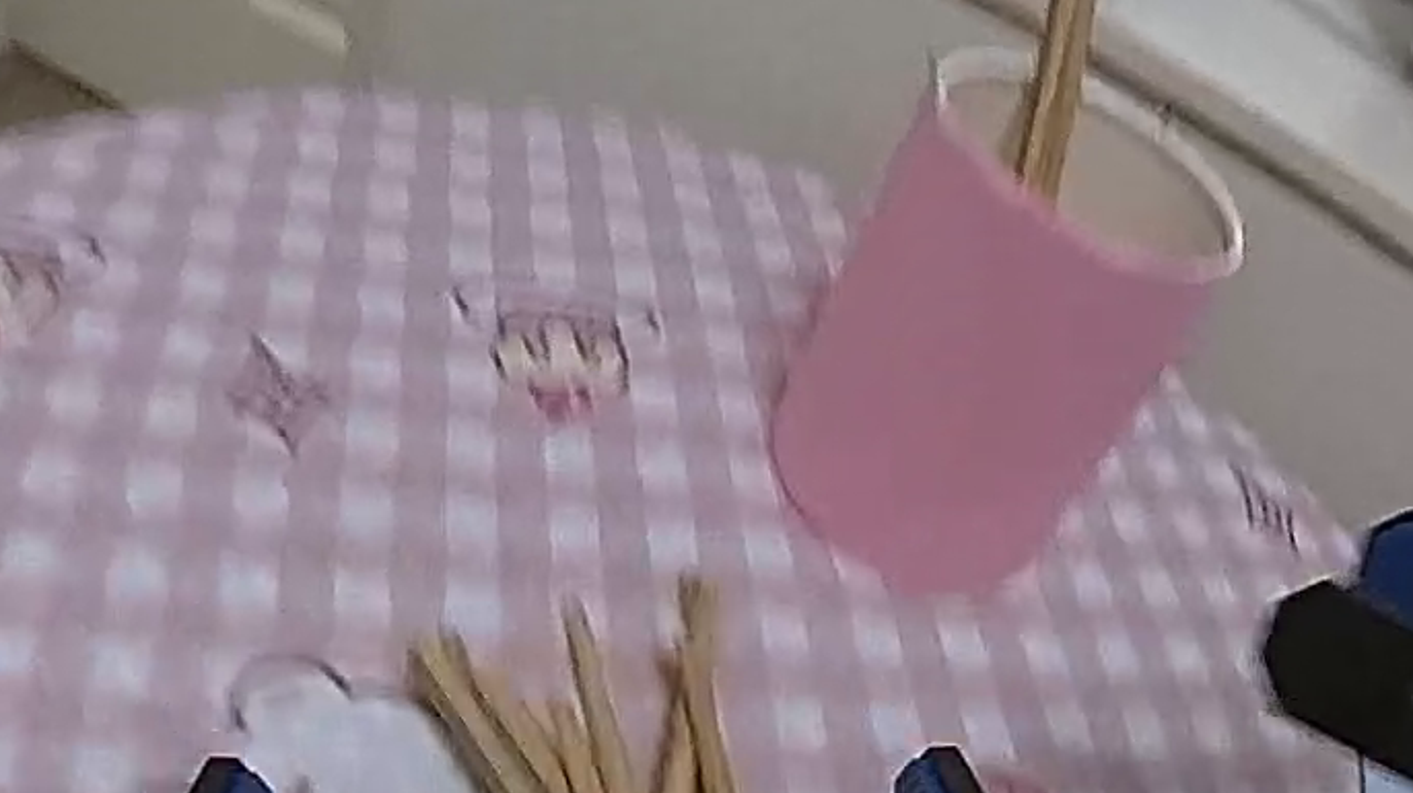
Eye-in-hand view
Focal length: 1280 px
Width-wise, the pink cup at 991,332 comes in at 7.5 centimetres.
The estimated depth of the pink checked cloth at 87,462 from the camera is 27.3 centimetres.
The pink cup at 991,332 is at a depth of 25.8 centimetres.
